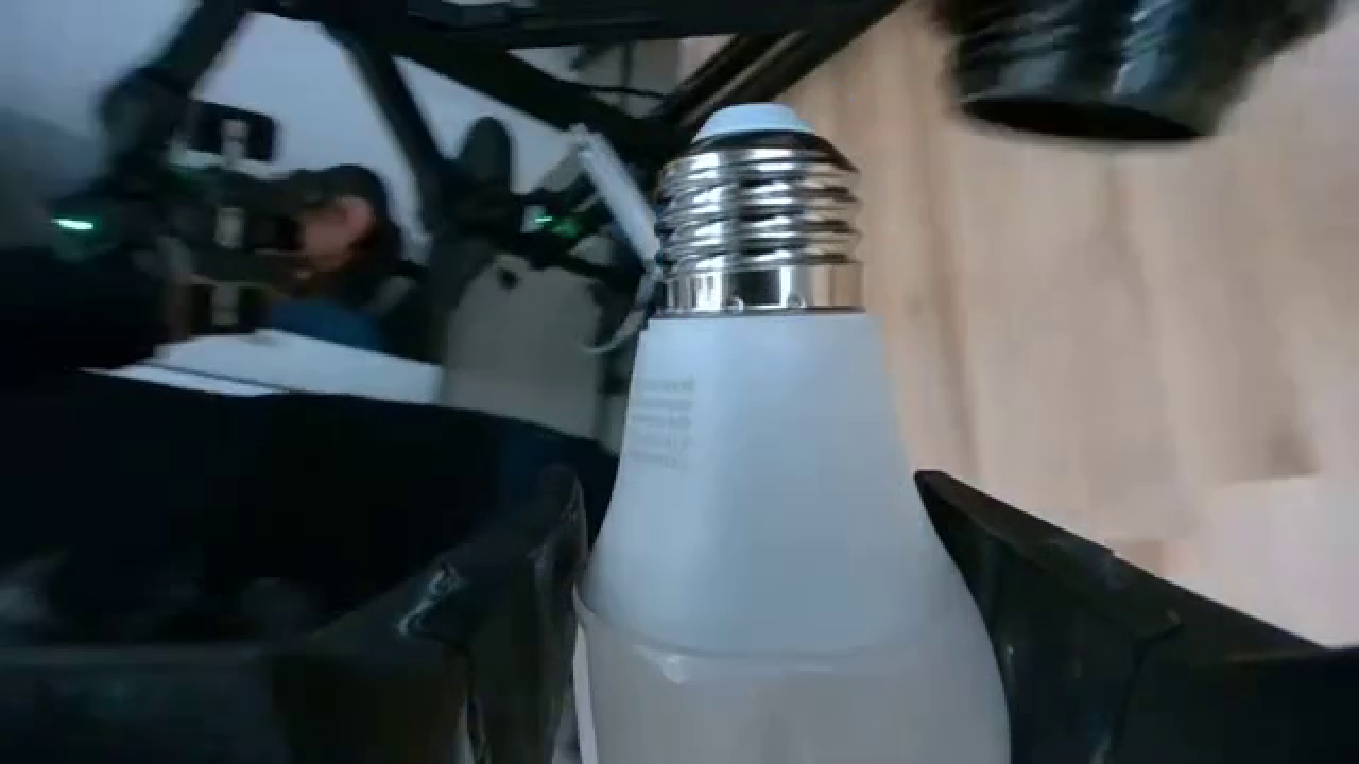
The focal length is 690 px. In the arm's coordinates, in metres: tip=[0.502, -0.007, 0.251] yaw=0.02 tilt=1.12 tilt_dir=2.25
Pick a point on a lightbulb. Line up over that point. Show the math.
Lightbulb: pixel (754, 489)
Where the gripper would land: (1264, 615)
Gap right in the picture ≈ 0.022 m, after correcting for the viewing angle (in raw pixels, the point is left of the landing spot)
Gap up in the picture ≈ -0.006 m, after correcting for the viewing angle (in raw pixels, the point is above the landing spot)
Picture right, in the arm's axes = (cos(yaw), sin(yaw)) = (cos(0.02), sin(0.02)) = (1.000, 0.020)
Picture up, in the arm's axes = (-sin(yaw), cos(yaw)) = (-0.020, 1.000)
Move = gap right · picture right + gap up · picture up = 0.022 · (1.000, 0.020) + (-0.006) · (-0.020, 1.000) = (0.022, -0.006) m
New position = tip + move = (0.502, -0.007) + (0.022, -0.006) = (0.524, -0.013) m
Distance to move = √(0.022² + (-0.006)²) = 0.023 m
Lined up to begin with (within 0.02 m)? 0.023 ≥ 0.02, so no
